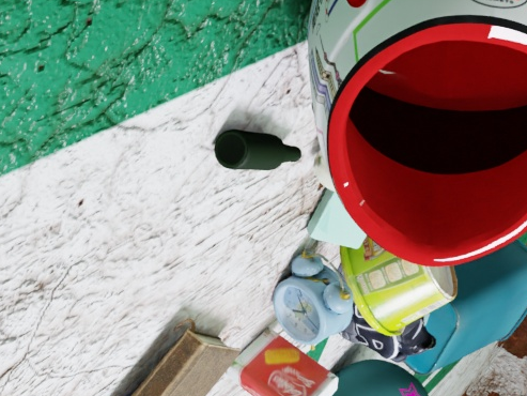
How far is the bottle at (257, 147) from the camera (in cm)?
83.8
